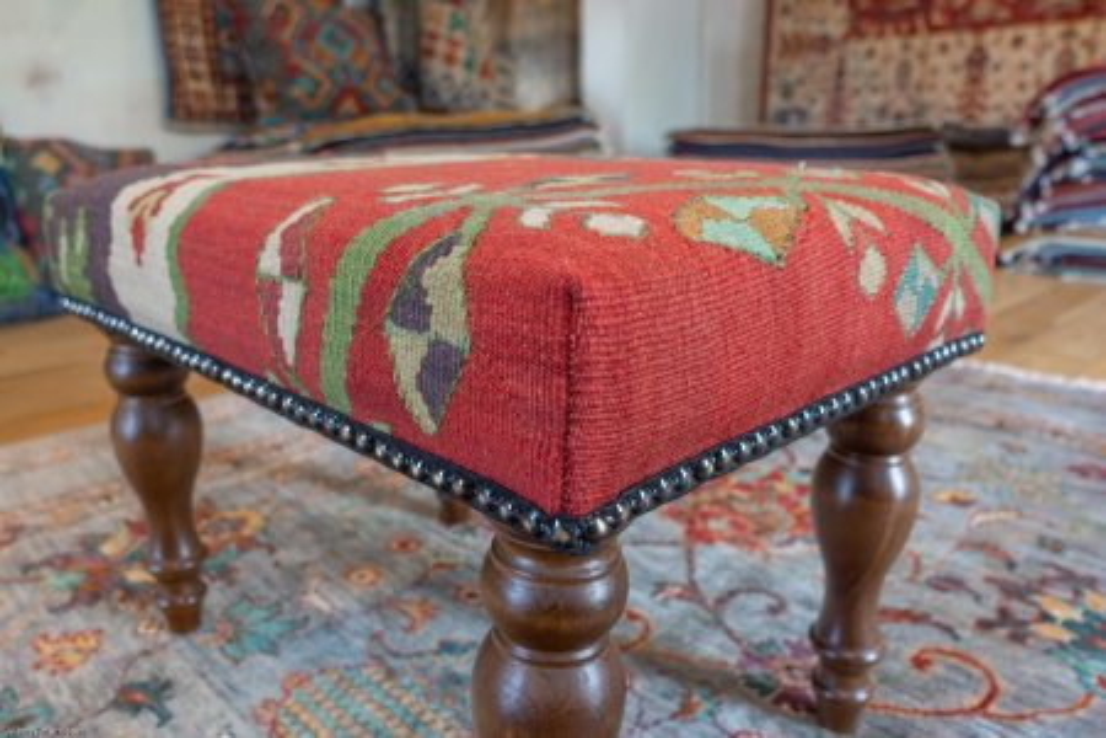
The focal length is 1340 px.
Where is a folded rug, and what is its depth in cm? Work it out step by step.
Pixel: (436, 134)
Edges: (229, 143), (598, 129)
Apparent size = sqrt((598 - 229)^2 + (143 - 129)^2) = 369 px
True size: about 82.8 cm
Distance from the camera = focal length * true size / apparent size = 1340 * 82.8 / 369 = 300.7 cm
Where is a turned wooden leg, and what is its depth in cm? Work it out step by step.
Pixel: (160, 471)
Edges: (138, 348), (188, 630)
Apparent size = sqrt((188 - 138)^2 + (630 - 348)^2) = 286 px
True size: about 25.2 cm
Distance from the camera = focal length * true size / apparent size = 1340 * 25.2 / 286 = 118.1 cm
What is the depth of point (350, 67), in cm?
304.1
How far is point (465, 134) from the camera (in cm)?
301.6
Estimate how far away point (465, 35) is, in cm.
336.3
